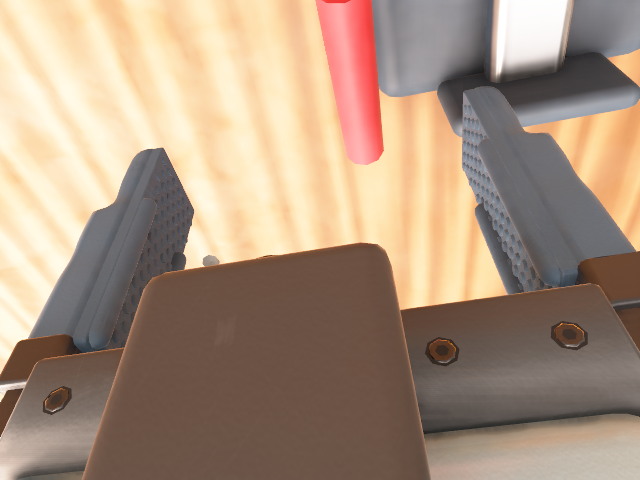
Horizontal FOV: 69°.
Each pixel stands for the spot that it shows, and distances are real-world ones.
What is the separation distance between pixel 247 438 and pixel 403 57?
188 millimetres

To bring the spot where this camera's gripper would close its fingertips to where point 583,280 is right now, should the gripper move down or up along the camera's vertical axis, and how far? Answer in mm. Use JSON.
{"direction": "down", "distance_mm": 35}

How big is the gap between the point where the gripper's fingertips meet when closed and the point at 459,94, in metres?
0.075

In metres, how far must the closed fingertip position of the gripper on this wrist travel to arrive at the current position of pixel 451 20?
0.088

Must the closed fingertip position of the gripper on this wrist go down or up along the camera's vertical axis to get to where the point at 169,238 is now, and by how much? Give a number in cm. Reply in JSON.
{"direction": "down", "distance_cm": 2.8}

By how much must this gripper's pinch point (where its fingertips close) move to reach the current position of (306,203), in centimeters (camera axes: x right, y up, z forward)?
(-0.7, -0.5, 13.5)

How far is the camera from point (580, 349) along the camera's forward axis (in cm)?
6.4

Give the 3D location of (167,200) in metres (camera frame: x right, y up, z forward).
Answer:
(-0.048, 0.012, 0.148)

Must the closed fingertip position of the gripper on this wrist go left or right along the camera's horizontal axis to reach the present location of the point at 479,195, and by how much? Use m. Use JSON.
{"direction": "right", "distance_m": 0.049}

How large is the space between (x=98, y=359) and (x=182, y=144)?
19.8 cm

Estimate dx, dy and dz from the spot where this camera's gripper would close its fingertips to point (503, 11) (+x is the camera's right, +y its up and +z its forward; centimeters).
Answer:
(6.9, 5.6, 1.7)

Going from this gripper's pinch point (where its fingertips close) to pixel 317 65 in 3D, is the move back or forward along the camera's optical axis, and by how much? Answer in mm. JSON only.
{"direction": "forward", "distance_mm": 75}

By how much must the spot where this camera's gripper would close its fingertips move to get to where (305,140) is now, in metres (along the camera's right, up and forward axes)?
(-0.007, 0.027, 0.104)

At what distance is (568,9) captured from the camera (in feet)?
0.568

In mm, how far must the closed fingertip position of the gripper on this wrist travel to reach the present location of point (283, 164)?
117

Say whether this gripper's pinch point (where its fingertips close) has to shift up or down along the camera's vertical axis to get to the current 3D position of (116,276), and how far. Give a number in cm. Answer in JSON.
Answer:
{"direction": "down", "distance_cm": 3.7}

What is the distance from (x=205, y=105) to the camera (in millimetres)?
243

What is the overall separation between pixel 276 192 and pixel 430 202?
0.096 metres

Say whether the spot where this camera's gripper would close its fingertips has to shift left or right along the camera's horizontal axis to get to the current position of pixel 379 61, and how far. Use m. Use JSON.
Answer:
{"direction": "right", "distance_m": 0.027}

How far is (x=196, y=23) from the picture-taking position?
21.5cm
